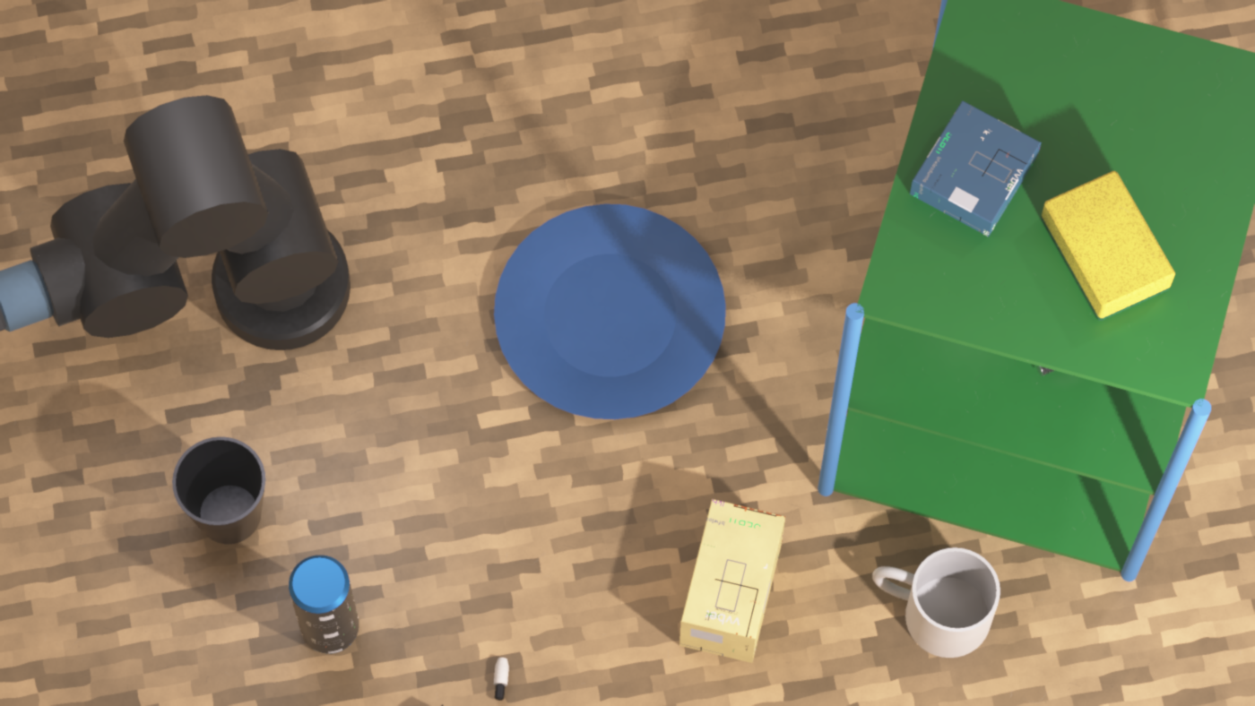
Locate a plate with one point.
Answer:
(610, 311)

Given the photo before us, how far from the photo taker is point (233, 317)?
3363mm

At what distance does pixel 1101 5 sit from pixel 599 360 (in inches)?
23.83

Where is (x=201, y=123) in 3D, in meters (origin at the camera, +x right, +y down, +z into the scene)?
(-0.360, -0.194, 3.094)

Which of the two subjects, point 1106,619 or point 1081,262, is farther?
point 1106,619

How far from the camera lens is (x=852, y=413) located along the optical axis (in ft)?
11.025

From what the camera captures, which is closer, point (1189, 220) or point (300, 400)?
point (1189, 220)

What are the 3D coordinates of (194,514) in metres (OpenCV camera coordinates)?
(-0.390, 0.146, 3.291)

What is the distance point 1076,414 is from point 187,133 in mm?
792

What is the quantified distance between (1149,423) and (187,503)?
858 mm

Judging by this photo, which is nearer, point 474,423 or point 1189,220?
point 1189,220

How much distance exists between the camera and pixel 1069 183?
2967 millimetres

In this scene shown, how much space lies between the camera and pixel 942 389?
3136mm

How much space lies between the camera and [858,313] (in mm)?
2926

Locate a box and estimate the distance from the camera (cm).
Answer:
(975,168), 293.9 cm

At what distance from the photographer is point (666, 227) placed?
134.56 inches

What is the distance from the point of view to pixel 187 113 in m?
3.093

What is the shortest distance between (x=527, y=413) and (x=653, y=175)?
0.266 m

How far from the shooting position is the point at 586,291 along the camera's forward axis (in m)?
3.406
